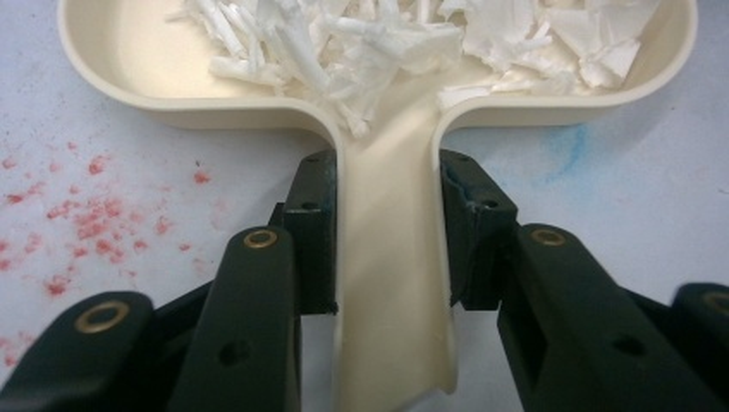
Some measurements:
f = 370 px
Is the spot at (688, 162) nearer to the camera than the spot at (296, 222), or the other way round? the spot at (296, 222)
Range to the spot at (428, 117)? 101 mm
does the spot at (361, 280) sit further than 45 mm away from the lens yes
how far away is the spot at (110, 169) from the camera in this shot 111 mm
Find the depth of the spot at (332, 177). 83 mm
